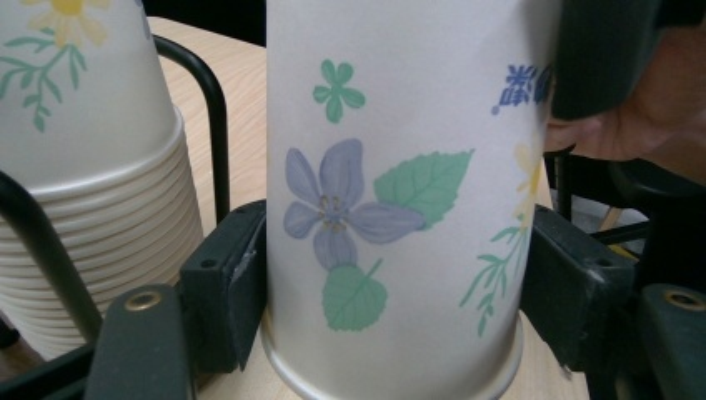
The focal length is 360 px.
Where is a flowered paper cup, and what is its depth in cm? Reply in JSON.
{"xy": [408, 79], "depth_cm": 4.8}
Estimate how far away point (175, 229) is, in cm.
13.0
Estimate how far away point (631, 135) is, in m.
0.16
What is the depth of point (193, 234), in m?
0.15
